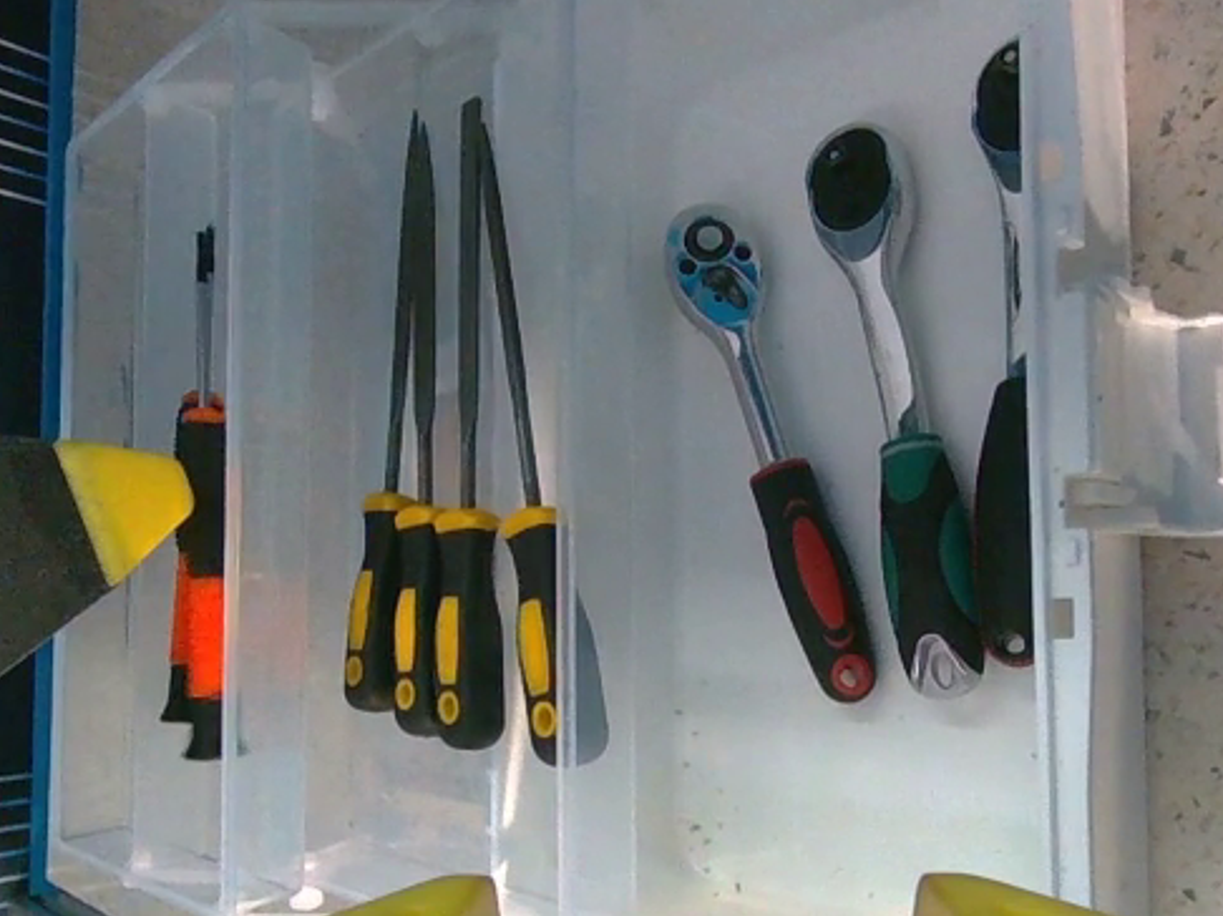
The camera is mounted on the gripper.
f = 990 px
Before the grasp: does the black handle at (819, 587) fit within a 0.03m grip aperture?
Yes
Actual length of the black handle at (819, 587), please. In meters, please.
About 0.067m
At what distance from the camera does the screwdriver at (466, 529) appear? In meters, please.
About 0.250m
